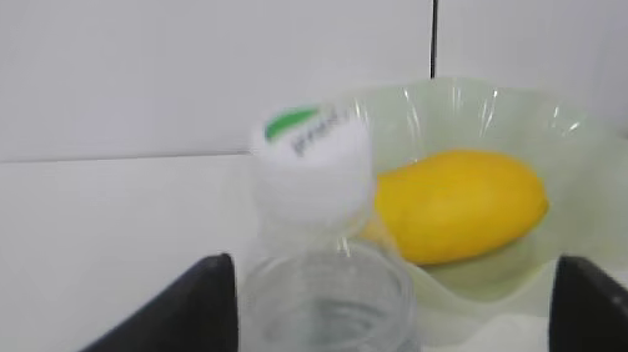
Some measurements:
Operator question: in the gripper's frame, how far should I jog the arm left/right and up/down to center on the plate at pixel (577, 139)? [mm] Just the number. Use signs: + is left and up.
-124, -71

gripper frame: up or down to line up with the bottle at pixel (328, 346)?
down

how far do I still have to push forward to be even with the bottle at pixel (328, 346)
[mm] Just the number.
36

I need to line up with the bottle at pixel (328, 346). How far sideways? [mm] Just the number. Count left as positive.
16

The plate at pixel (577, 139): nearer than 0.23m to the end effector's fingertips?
No.

